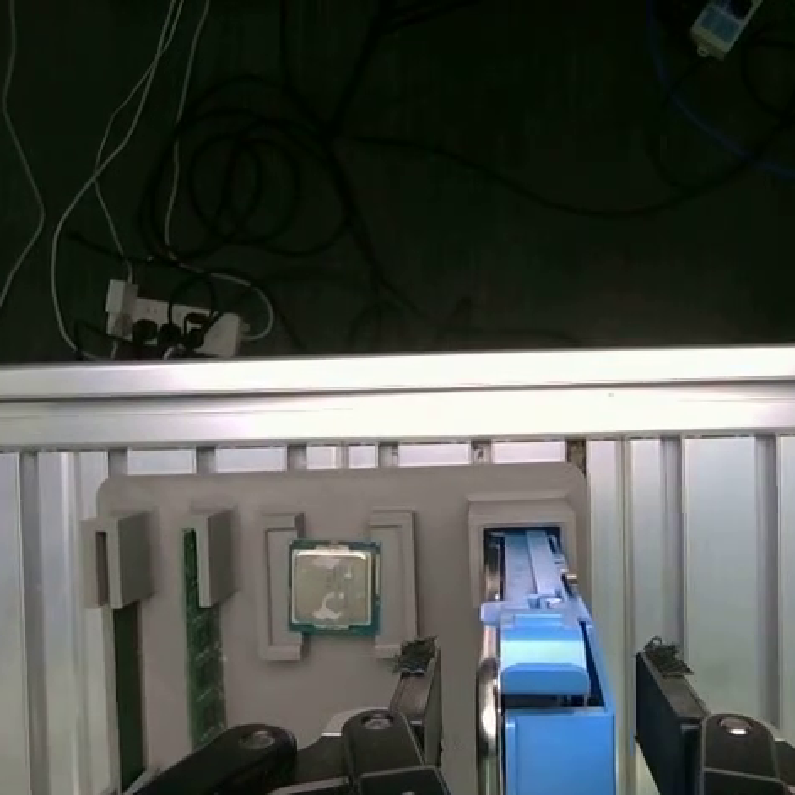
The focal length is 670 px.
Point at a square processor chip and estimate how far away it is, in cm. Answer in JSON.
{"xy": [331, 586], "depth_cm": 26.5}
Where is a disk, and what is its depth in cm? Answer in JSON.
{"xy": [547, 724], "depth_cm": 12.5}
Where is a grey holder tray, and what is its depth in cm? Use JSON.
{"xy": [449, 505], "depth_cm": 27.6}
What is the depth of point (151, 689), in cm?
28.1
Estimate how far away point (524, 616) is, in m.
0.133
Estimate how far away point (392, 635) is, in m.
0.269
